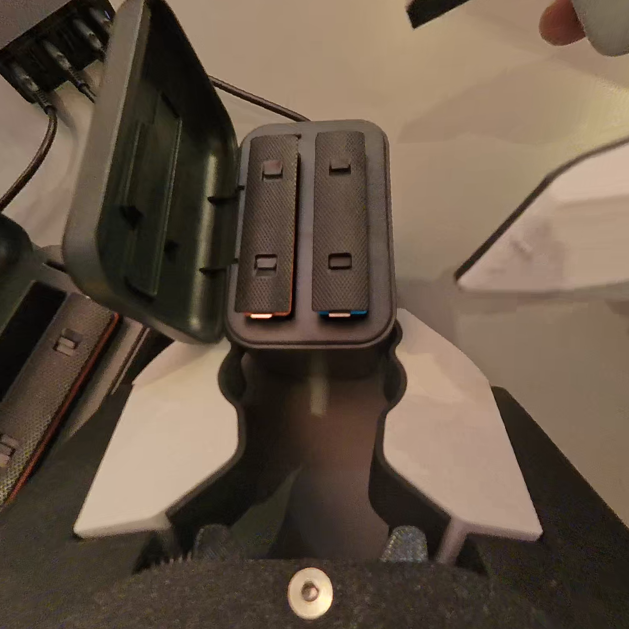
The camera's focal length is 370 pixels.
Q1. How long would a straight line from the blue-edged battery at 339,224 to the pale counter at 352,19 be?
A1. roughly 17.2 cm

Q2. i need the depth for the orange-edged battery at 266,224
A2. roughly 10.4 cm

Q3. How far away from the viewer does the blue-edged battery at 339,224 sit?
A3. roughly 10.2 cm

Q4. what's the gap in depth from the spot at pixel 509,535 to the spot at pixel 615,79
A4. roughly 11.6 cm

Q5. Report the depth value at the dark charger at 309,330.
A5. roughly 9.8 cm

Q6. Of the spot at pixel 573,26 and the spot at pixel 94,145, which one is farther from the camera?
A6. the spot at pixel 573,26

Q7. Tell me how far into the scene the pale counter at 352,19 sits, measured from the camera.
A7. roughly 21.0 cm

